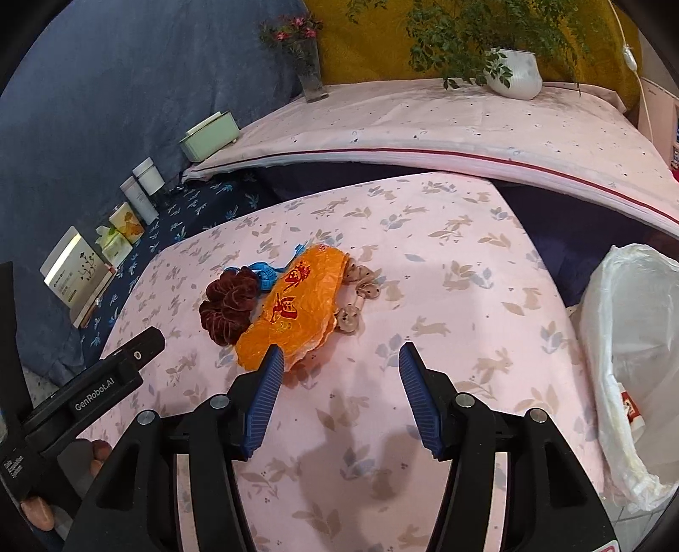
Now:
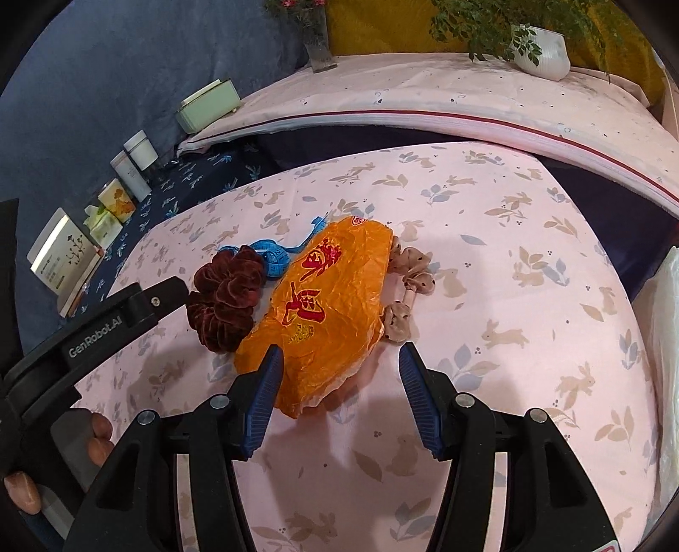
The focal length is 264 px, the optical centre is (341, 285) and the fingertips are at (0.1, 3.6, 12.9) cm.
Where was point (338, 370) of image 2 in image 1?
[303, 347]
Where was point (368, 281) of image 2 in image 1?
[324, 289]
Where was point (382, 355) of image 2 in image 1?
[338, 342]
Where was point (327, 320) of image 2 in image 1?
[299, 317]
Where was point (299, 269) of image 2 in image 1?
[283, 283]
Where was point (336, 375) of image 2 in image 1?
[301, 350]
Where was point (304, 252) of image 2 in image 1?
[287, 271]
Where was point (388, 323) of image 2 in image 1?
[340, 318]
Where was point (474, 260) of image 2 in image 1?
[413, 273]
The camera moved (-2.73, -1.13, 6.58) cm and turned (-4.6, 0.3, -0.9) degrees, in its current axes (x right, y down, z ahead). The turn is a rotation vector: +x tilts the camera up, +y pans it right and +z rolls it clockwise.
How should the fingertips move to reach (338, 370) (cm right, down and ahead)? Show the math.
In image 1: (303, 347)
Lens distortion: small
Without the rotation = (303, 347) rotated by (4.6, -0.3, 0.9) degrees = (301, 324)
Parallax in y = 324 − 370 = -46 px
Pixels from centre = 324 − 285 = 39 px
Depth = (focal length × move down − pixels from centre × move ahead) ÷ parallax = (264 × (-1.13) − 39 × 6.58) ÷ (-46) = (-298.32 − 256.62) ÷ (-46) = -554.94 ÷ (-46) = 12.1 cm
Right of the camera = (x − centre x) × depth ÷ focal length = (338 − 341) × 12.1 ÷ 264 = -0.1 cm
Down from the camera = (y − centre y) × depth ÷ focal length = (370 − 285) × 12.1 ÷ 264 = 3.9 cm
Offset = (right, down, depth) − fingertips = (-0.1, 3.9, 12.1) − (0.1, 3.6, 12.9) = (-0.2, 0.3, -0.8) cm
Is that point where the fingertips would close? yes
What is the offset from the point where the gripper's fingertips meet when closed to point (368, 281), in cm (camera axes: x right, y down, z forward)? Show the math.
In image 1: (324, 289)
Lens distortion: small
Without the rotation = (324, 289) rotated by (4.6, -0.3, 0.9) degrees = (323, 267)
Parallax in x = 323 − 368 = -45 px
Pixels from centre = 323 − 341 = -18 px
Depth = (focal length × move right − pixels from centre × move ahead) ÷ parallax = (264 × (-2.73) − (-18) × 6.58) ÷ (-45) = (-720.72 − (-118.44)) ÷ (-45) = -602.28 ÷ (-45) = 13.4 cm
Right of the camera = (x − centre x) × depth ÷ focal length = (368 − 341) × 13.4 ÷ 264 = 1.4 cm
Down from the camera = (y − centre y) × depth ÷ focal length = (281 − 285) × 13.4 ÷ 264 = -0.2 cm
Offset = (right, down, depth) − fingertips = (1.4, -0.2, 13.4) − (0.1, 3.6, 12.9) = (1.3, -3.8, 0.5) cm
Is that point where the fingertips would close? no
